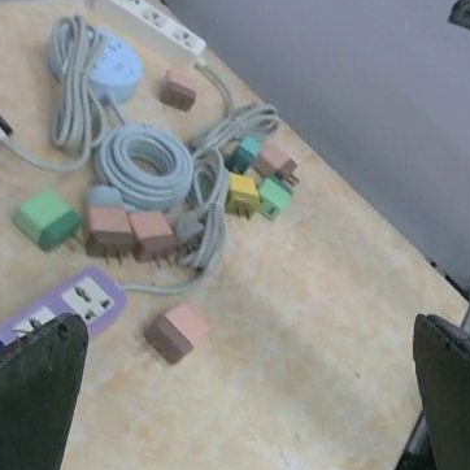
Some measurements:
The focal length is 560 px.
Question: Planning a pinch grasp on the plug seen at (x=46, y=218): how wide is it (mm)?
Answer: 50 millimetres.

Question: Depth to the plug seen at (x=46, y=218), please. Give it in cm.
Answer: 50.0 centimetres.

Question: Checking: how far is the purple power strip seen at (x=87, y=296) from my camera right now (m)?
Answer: 0.472 metres.

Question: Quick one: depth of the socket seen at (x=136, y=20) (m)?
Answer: 0.766 metres.

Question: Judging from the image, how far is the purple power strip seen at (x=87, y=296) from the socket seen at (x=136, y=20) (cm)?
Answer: 46.3 centimetres.

